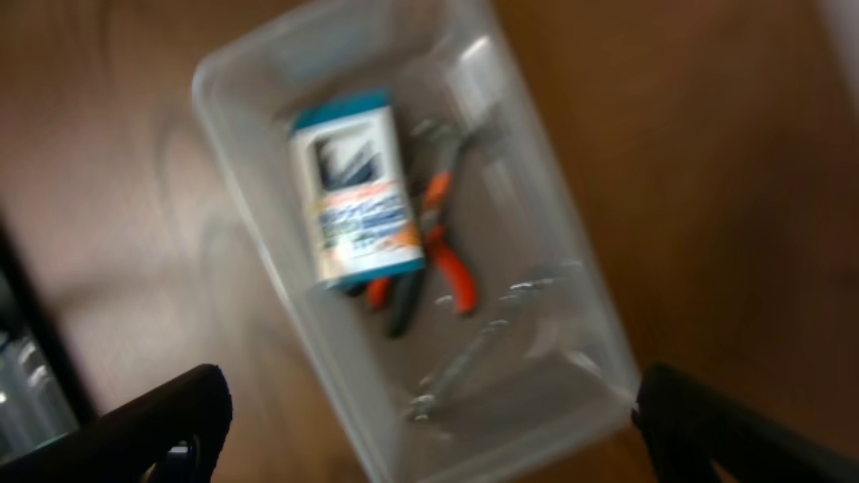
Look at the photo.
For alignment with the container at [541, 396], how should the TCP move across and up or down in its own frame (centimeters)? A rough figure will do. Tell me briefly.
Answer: The gripper should go 10 cm right and 21 cm down.
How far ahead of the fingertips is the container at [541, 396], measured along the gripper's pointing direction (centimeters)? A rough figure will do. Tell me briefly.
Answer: 22 cm in the pointing direction.
